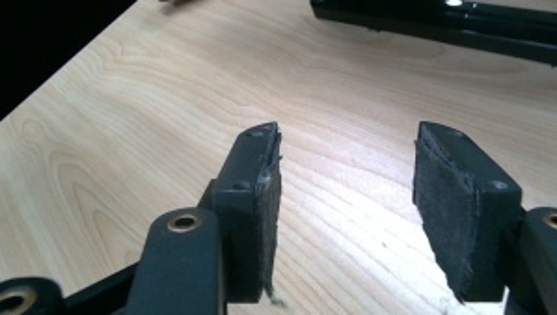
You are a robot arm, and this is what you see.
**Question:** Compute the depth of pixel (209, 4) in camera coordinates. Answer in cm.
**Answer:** The depth is 43 cm.

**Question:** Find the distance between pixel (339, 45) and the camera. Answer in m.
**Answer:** Roughly 0.30 m from the viewpoint.

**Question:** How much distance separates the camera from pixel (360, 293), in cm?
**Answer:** I'd say 19 cm.

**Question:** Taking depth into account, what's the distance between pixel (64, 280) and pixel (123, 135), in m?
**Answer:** Roughly 0.12 m in a straight line.

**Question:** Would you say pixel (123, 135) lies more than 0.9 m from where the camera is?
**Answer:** No.

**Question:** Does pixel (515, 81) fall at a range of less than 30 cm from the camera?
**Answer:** Yes.

